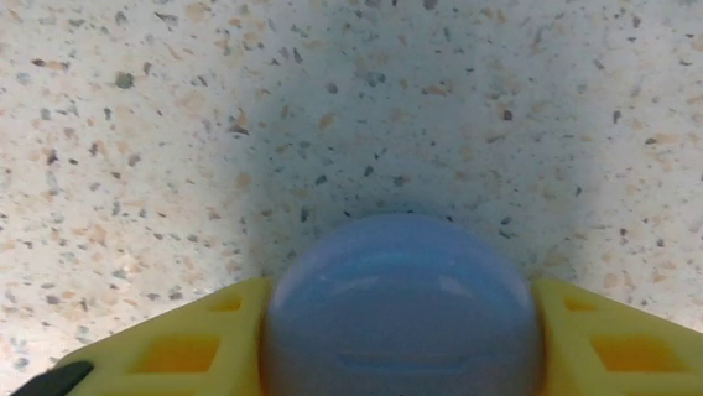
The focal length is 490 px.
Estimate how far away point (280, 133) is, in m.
0.10
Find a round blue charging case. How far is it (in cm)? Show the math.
Location: (400, 322)
Endpoints: (266, 318), (536, 318)
Apparent span = 536 - 266 = 270 px
True span ≈ 4.4 cm
Distance = focal length * true span / apparent span = 490 * 4.4 / 270 = 8.0 cm
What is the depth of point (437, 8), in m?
0.09
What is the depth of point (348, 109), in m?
0.10
